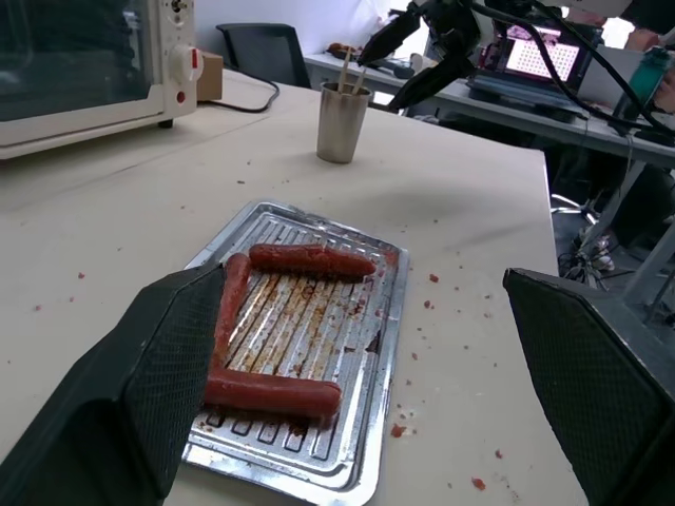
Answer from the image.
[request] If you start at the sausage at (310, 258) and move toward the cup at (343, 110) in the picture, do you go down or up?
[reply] up
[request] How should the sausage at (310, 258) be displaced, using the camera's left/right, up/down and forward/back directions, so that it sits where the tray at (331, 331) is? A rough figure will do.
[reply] right by 1 cm, down by 4 cm, back by 4 cm
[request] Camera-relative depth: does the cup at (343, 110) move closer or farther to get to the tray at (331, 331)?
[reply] closer
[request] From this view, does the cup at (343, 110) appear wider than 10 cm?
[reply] no
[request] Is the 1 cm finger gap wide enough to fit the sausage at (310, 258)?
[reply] no
